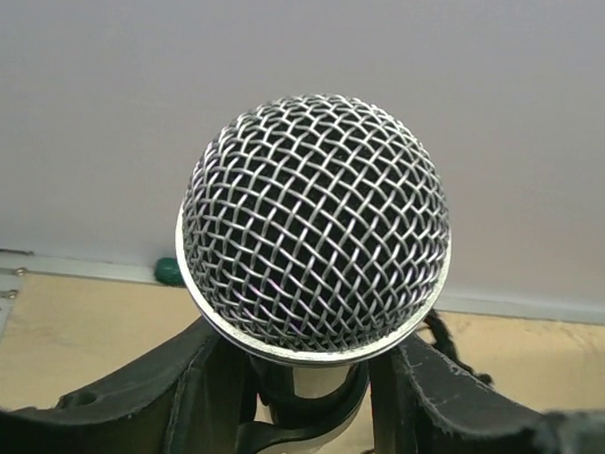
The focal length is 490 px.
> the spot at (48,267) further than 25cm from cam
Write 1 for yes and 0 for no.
1
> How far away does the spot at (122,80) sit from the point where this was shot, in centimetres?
41.8cm.
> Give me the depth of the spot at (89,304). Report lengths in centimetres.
56.5cm.
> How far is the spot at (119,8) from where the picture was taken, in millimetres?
370mm.
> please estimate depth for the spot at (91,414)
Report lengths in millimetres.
63mm.
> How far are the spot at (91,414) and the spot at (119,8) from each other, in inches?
14.8in.
